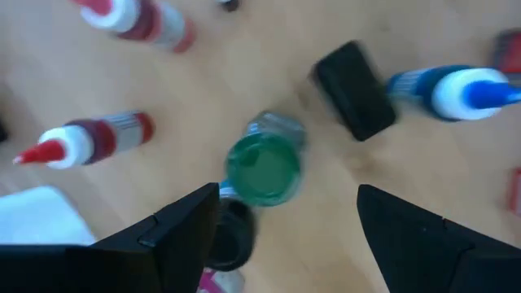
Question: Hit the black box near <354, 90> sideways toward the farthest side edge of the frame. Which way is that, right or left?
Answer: left

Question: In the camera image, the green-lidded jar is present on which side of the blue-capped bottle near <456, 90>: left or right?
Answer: left

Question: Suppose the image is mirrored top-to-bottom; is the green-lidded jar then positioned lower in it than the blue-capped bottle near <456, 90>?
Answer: no

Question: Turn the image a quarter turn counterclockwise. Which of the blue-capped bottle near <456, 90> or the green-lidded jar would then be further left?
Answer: the blue-capped bottle

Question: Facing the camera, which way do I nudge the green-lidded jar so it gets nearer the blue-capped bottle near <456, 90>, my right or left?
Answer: left

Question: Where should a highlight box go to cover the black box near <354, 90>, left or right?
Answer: right

